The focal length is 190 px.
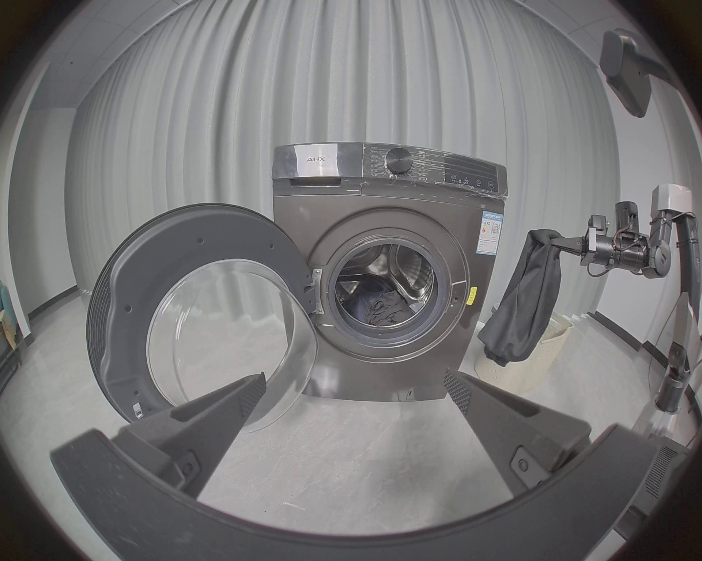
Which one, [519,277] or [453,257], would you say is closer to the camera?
[519,277]

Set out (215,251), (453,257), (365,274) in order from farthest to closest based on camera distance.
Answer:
1. (365,274)
2. (453,257)
3. (215,251)

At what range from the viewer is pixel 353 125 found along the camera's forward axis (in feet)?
2.493

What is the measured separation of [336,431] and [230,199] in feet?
3.942

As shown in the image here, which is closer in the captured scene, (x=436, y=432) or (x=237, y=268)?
(x=237, y=268)

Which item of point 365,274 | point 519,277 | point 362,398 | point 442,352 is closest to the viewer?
point 519,277

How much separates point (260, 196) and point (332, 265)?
29.23 inches

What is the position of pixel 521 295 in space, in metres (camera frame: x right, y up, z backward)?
(0.366, -0.035, -0.319)

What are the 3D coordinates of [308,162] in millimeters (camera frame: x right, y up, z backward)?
(-98, 267, -385)

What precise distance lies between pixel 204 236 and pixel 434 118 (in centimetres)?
109.8

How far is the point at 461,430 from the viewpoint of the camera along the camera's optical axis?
0.513 meters

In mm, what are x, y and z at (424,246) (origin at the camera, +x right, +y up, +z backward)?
(182, 81, -447)

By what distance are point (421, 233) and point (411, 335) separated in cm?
30.0

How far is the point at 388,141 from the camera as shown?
30.50 inches

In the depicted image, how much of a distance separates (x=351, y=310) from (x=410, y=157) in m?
0.578

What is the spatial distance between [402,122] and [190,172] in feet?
3.944

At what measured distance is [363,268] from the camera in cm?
78.3

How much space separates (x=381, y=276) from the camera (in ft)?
2.586

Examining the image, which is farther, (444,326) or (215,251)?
(444,326)

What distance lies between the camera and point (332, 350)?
1.857 ft

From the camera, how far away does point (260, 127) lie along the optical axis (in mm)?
762

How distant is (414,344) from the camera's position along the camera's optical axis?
54.6 centimetres

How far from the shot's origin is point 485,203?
38.9 centimetres
